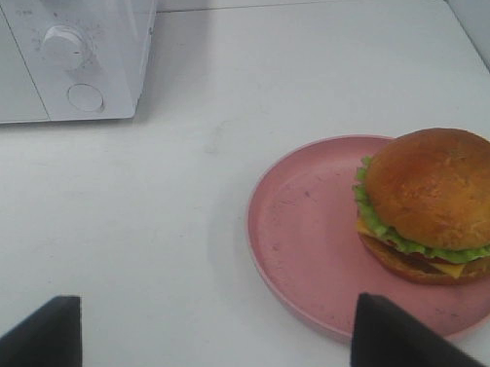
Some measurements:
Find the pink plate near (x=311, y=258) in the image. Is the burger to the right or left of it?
right

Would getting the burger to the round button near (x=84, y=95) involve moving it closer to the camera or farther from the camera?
farther

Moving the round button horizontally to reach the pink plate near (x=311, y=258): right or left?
right

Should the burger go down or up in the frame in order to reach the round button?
up

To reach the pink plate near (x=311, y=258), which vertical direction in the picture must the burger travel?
down

